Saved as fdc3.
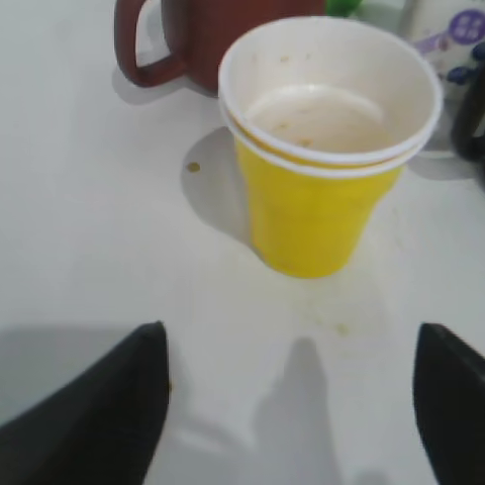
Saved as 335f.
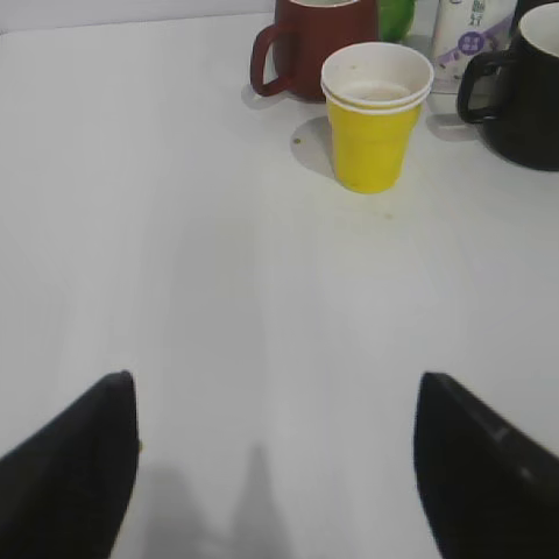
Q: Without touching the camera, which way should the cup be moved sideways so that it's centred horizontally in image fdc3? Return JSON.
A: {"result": "left"}
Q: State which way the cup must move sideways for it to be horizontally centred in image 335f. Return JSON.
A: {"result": "left"}
